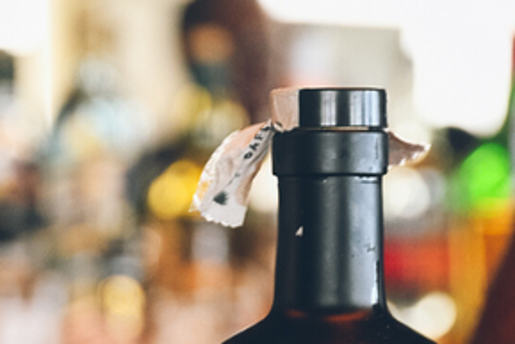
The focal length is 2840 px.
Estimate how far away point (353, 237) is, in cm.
80.2
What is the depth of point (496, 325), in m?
1.098
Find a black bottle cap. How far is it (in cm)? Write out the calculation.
Position in the image: (335, 134)
Edge pixels: (273, 157), (385, 114)
Size in the image = sqrt((385 - 273)^2 + (157 - 114)^2) = 120 px
Actual size: about 3.4 cm
Depth = focal length * actual size / size in the image = 2840 * 3.4 / 120 = 80.5 cm
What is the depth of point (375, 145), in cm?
80.1
